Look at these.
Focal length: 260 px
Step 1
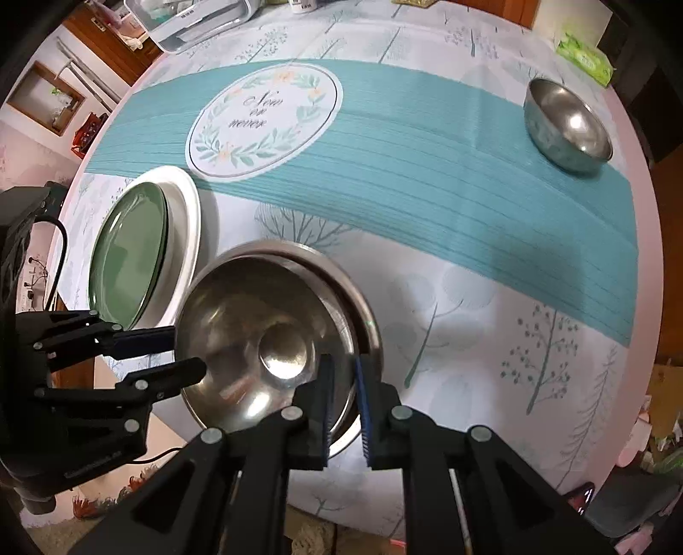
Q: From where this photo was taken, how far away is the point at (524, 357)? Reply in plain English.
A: The point at (524, 357) sits 172 millimetres from the camera.
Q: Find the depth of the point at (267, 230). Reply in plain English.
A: Seen from the camera, the point at (267, 230) lies at a depth of 218 millimetres.
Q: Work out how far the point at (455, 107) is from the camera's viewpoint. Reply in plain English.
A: The estimated depth of the point at (455, 107) from the camera is 206 millimetres.
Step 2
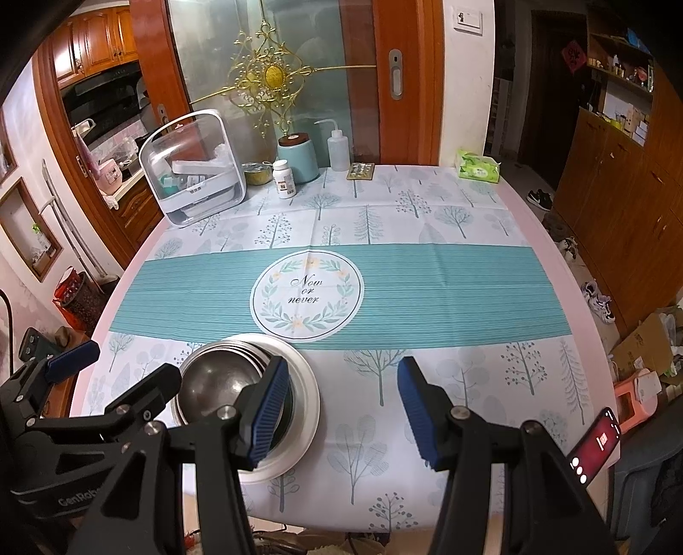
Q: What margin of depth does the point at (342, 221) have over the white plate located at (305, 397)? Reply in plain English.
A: Compared with the white plate located at (305, 397), the point at (342, 221) is farther from the lens by 249 millimetres.
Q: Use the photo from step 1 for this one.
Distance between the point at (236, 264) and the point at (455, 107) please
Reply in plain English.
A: A string stretched from the point at (236, 264) to the point at (455, 107) would measure 265 millimetres.
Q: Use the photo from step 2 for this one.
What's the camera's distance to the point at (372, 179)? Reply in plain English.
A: The range from the camera to the point at (372, 179) is 690 millimetres.
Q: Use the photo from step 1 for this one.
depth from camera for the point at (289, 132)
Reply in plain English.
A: In camera coordinates, the point at (289, 132) has a depth of 229 millimetres.
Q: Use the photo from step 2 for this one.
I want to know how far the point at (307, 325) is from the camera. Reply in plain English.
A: From the lens, the point at (307, 325) is about 413 millimetres away.
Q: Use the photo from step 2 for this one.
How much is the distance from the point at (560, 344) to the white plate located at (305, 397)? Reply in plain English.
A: Going straight from the point at (560, 344) to the white plate located at (305, 397) covers 433 millimetres.
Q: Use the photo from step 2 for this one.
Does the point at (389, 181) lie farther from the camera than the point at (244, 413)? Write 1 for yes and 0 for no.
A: 1
